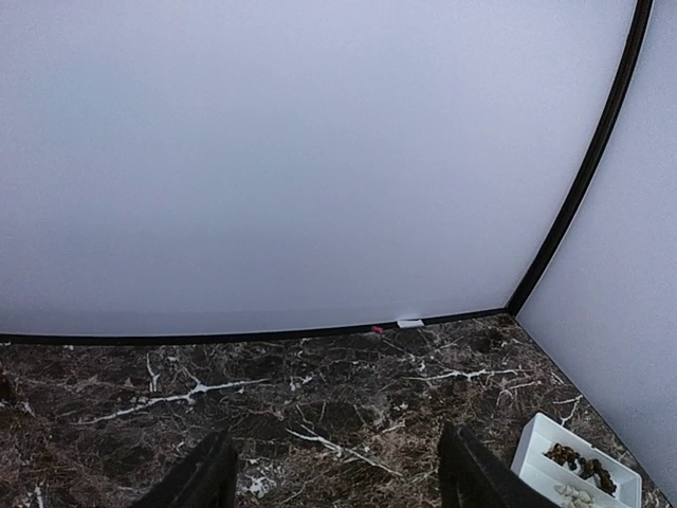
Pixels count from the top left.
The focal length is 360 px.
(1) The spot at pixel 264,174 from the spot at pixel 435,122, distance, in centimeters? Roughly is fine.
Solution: 27 centimeters
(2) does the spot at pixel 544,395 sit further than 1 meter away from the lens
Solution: nope
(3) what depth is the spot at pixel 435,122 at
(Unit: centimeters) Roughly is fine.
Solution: 52 centimeters
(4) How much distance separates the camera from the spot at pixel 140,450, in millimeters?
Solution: 358 millimeters
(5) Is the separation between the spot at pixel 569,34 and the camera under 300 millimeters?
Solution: nope
